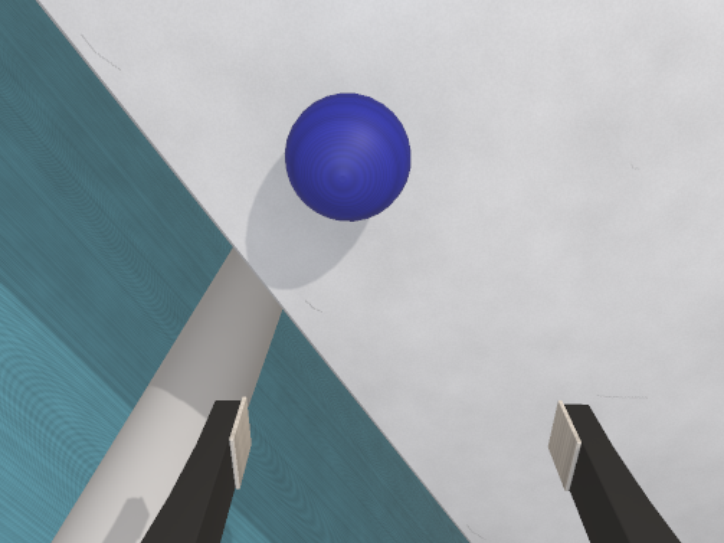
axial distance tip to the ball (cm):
4
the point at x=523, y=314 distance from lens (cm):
22
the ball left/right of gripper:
left
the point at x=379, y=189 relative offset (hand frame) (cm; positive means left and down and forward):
(1, -5, 5)
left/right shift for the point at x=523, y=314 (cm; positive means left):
-5
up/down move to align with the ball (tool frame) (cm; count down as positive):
-6
